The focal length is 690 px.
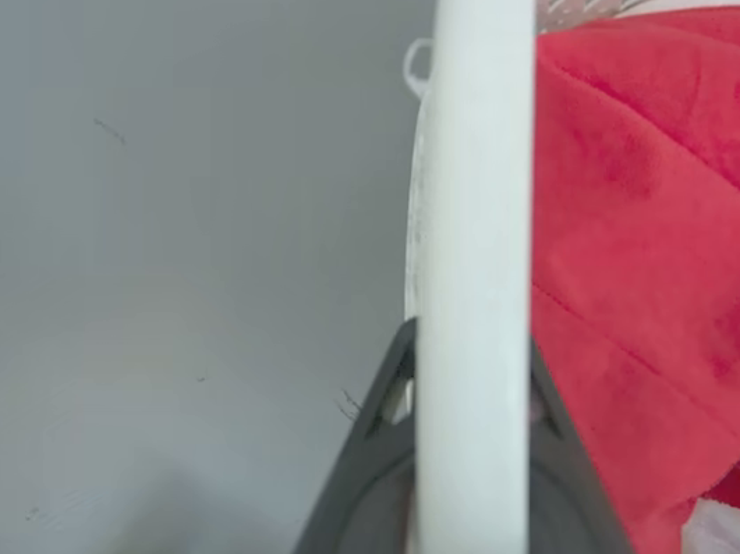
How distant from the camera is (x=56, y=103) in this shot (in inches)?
9.36

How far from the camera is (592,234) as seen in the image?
0.443 feet

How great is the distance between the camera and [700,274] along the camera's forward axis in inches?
5.32

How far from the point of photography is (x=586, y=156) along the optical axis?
0.139 meters

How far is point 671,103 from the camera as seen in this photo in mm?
150

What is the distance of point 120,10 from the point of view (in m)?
0.237

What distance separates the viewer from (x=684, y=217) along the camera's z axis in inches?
5.36

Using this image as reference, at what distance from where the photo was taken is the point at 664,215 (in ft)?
0.445

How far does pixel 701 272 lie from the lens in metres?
0.135
